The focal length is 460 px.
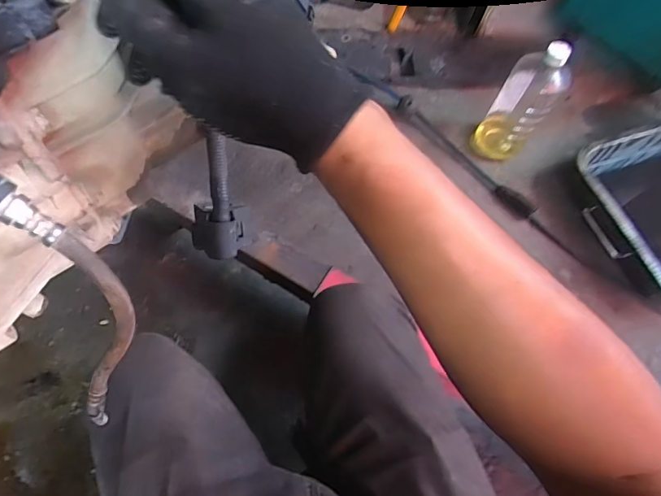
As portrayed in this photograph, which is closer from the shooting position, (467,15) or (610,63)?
(610,63)

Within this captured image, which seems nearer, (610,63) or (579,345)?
(579,345)

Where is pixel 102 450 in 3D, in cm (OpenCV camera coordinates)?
(-26.6, 23.6, 51.4)

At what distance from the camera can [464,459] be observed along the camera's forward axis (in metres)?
0.472

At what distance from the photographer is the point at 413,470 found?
460 mm

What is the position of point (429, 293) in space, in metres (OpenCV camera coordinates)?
(0.051, 0.023, 0.239)

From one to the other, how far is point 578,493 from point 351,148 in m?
0.217

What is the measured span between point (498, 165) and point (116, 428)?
0.959m

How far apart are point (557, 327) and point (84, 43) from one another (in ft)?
0.993

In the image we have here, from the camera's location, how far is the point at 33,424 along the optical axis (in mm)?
741

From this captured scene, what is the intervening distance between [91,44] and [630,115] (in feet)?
4.315

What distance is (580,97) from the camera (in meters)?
1.240

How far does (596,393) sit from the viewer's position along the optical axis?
0.236 metres

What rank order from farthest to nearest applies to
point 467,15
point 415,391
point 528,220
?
point 467,15 > point 528,220 > point 415,391

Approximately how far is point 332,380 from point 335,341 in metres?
0.053

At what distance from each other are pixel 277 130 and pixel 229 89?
0.027 metres

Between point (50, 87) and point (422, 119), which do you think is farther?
point (422, 119)

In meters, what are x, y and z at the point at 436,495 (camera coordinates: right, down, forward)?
(0.100, 0.237, 0.444)

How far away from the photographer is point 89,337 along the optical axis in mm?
810

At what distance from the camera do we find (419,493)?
44.8 centimetres

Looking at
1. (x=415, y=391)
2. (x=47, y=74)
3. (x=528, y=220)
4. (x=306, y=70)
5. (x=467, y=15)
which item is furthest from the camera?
(x=467, y=15)

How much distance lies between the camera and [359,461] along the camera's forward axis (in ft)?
1.559

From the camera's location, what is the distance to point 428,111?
3.728ft
